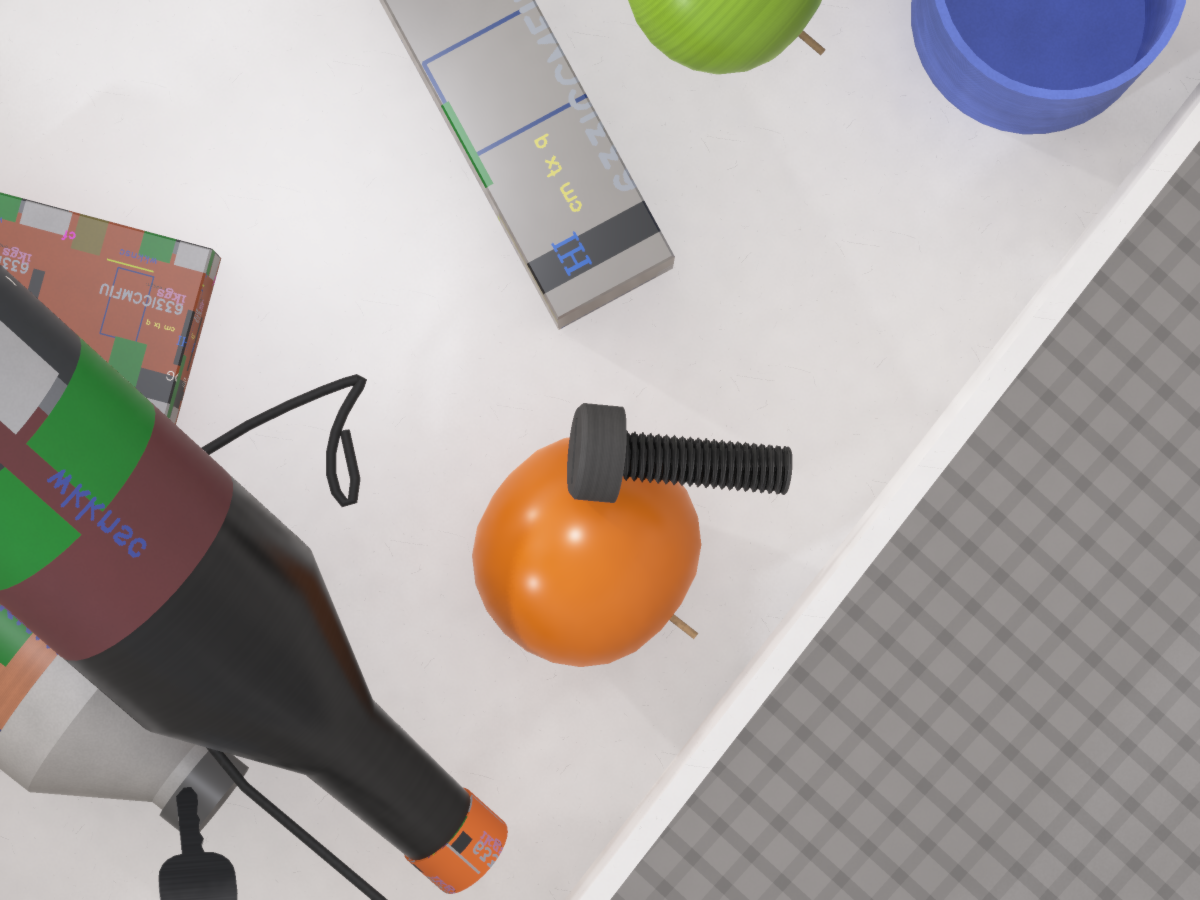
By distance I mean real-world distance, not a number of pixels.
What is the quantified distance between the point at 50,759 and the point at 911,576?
11.51 inches

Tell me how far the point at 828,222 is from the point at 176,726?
0.940 feet

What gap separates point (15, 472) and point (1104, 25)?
1.335 ft

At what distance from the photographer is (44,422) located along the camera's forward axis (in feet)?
3.621

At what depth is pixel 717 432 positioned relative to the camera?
1.265 meters

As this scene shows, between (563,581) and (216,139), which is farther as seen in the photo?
(216,139)

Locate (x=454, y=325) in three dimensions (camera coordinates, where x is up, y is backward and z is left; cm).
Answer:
(4.2, -126.7, 4.9)

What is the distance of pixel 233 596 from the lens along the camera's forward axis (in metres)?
1.135

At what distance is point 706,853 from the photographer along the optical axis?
4.134ft

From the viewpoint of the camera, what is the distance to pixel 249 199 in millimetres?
1269

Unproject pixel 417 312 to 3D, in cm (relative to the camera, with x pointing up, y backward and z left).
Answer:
(4.6, -126.7, 6.1)

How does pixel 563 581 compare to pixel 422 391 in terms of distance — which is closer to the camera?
pixel 563 581

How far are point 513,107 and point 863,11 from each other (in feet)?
0.423

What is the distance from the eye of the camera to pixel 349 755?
1.181 m

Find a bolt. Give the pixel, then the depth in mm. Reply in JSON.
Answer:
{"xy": [663, 459], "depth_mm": 1179}

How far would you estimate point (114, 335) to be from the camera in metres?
1.235

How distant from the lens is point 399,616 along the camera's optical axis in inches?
49.66

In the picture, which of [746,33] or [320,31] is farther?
[320,31]
